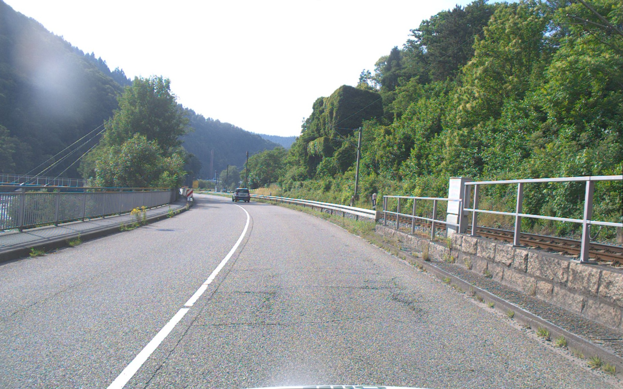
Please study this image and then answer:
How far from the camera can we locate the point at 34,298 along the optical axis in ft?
23.8

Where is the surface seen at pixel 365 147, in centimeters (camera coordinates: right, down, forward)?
(540, -463, 5759)

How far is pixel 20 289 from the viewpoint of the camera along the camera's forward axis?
25.8ft

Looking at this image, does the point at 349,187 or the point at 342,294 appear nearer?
the point at 342,294

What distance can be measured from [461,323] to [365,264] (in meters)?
5.06

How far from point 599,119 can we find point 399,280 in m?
19.7

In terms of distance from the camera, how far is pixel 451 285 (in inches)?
355

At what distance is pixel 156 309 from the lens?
22.4ft

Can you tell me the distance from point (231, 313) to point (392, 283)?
3476mm

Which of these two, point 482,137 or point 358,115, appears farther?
point 358,115

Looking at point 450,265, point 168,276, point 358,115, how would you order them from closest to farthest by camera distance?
point 168,276
point 450,265
point 358,115

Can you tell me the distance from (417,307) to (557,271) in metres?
1.93

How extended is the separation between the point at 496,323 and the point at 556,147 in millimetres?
22563

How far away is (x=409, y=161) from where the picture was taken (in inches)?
1792

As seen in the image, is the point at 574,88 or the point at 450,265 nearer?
the point at 450,265

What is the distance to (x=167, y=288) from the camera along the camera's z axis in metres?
8.21

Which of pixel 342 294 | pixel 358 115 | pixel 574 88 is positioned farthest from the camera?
pixel 358 115

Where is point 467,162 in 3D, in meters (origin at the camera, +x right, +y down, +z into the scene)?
(10.32, -1.87, 35.88)

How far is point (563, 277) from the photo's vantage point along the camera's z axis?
22.7 ft

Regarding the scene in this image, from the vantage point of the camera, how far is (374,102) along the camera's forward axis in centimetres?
7782

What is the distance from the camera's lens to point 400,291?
838 cm

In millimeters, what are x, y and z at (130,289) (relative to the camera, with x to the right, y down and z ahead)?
(-2873, 1450, 8105)

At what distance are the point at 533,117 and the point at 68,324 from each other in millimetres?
29134
